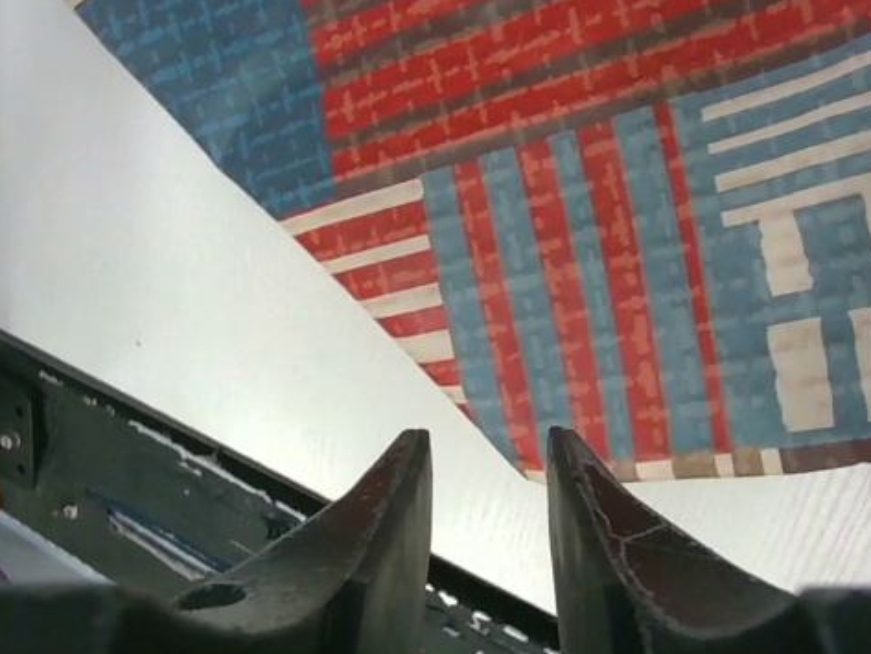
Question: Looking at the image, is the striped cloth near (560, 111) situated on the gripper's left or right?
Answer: right

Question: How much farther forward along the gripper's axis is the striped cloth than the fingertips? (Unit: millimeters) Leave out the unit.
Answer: 140

